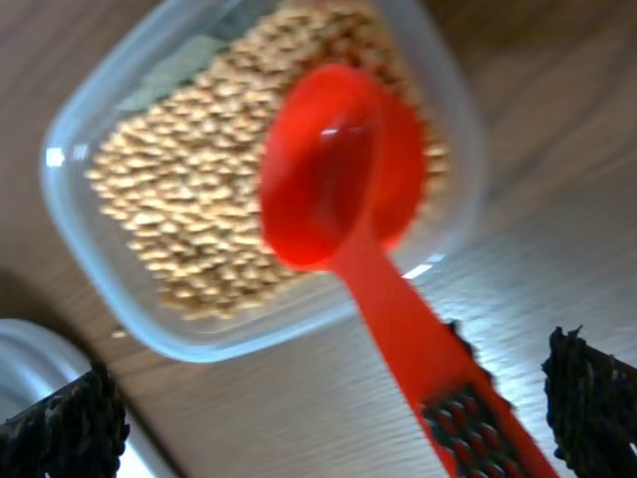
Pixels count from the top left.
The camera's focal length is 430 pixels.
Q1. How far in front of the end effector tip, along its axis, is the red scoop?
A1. 70 millimetres.

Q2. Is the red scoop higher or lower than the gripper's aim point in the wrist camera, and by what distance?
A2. 32 millimetres up.

